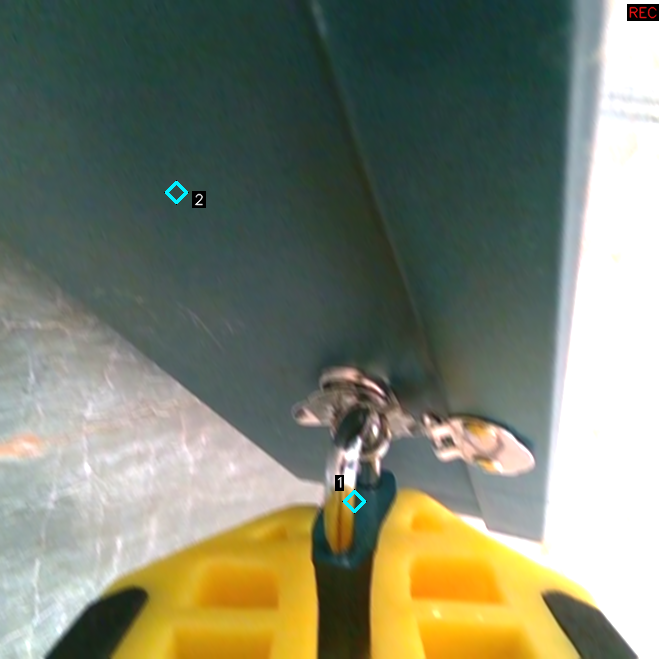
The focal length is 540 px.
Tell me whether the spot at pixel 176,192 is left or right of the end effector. left
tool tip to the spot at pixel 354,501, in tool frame right by 0.002 m, up by 0.012 m, back by 0.005 m
